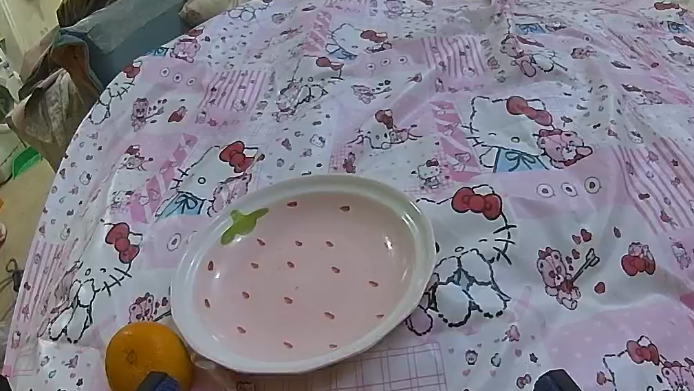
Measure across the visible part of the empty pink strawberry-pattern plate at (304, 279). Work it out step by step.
Physical size ≈ 19.6 cm
Edge pixels: (175, 321), (431, 228)
Size in the image = √((431 - 175)² + (321 - 228)²) = 272 px
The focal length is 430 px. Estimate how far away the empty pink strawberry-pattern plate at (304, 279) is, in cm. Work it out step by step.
Distance from the camera = focal length × physical size / size in the image = 430 × 19.6 / 272 = 31.0 cm
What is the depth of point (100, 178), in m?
0.468
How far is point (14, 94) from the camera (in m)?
1.916
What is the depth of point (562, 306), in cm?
26.6
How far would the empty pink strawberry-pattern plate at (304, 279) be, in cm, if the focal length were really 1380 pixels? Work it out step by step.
Distance from the camera = focal length × physical size / size in the image = 1380 × 19.6 / 272 = 99.4 cm
